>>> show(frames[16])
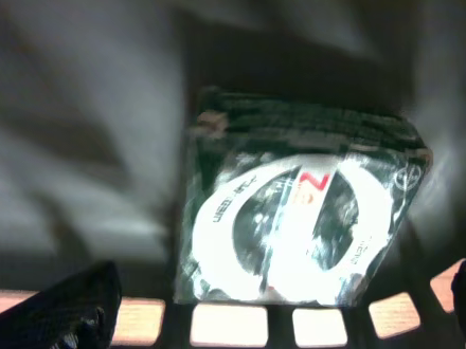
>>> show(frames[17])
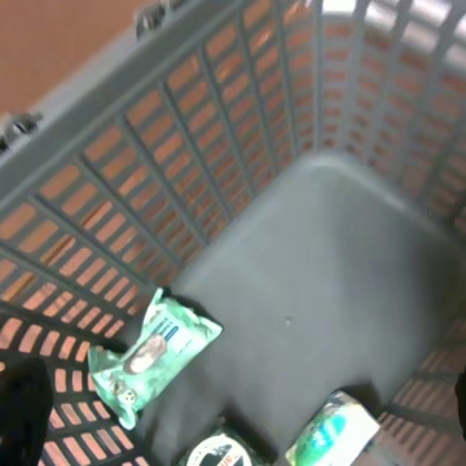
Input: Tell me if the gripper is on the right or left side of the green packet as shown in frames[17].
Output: Right
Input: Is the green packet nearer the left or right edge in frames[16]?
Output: Right
